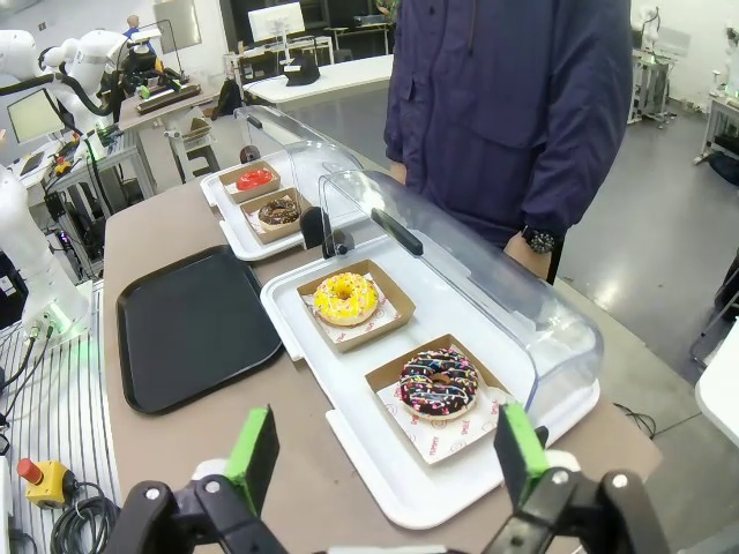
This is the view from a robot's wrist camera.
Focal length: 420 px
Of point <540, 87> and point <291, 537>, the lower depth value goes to point <291, 537>.
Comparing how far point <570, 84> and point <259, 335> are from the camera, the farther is point <259, 335>.
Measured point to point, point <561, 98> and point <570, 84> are 1.0 inches apart.
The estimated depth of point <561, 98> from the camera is 19.1 inches.
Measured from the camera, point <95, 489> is 18.3 inches away.
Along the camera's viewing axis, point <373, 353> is 21.3 inches out.
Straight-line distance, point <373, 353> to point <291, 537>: 9.9 inches.
